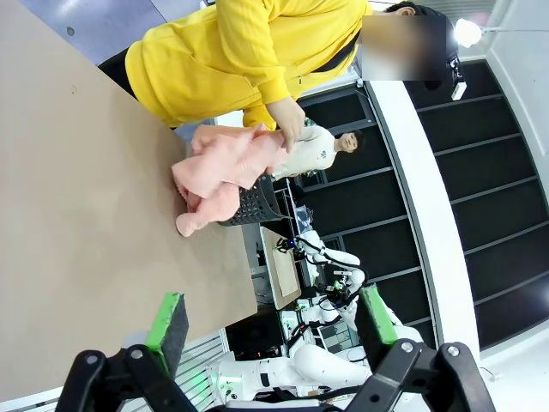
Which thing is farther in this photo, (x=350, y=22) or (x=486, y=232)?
(x=486, y=232)

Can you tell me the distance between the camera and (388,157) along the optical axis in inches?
174.09

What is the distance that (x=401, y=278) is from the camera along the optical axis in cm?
409.3

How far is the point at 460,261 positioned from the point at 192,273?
13.095 feet

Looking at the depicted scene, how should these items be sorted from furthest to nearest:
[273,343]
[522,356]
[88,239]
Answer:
[522,356]
[273,343]
[88,239]

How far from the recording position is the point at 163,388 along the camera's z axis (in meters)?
0.081

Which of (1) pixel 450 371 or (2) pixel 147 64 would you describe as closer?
(1) pixel 450 371

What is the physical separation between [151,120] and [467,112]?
4729 mm

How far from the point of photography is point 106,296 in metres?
0.455

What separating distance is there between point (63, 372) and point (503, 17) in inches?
212.01

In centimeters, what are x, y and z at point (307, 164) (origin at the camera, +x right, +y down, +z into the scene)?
(28.4, -39.3, 260.5)

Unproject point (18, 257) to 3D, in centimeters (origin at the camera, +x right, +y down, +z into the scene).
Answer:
(-32.8, 5.9, 30.1)

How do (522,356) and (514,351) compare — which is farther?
(514,351)

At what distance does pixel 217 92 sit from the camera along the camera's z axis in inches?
31.09

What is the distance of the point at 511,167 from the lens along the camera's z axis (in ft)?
11.839

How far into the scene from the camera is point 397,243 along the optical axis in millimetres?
4200

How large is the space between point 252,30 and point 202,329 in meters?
0.721

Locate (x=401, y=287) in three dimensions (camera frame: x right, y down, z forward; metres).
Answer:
(1.799, 1.077, 4.074)

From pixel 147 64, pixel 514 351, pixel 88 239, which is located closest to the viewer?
pixel 88 239

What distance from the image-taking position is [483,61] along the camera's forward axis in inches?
155.49

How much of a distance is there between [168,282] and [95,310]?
0.241 meters

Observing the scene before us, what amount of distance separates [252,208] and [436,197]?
12.113 ft

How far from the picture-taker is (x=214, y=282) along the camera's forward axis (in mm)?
906
